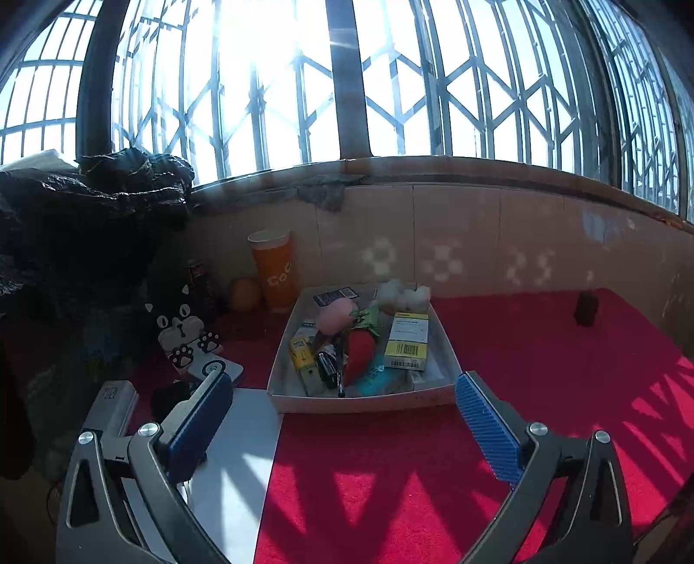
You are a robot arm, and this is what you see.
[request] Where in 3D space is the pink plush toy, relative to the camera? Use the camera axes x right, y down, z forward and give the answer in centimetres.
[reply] (-1.1, 3.9, 42.3)
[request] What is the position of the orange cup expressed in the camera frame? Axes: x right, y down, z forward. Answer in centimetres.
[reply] (-13.5, -9.0, 48.1)
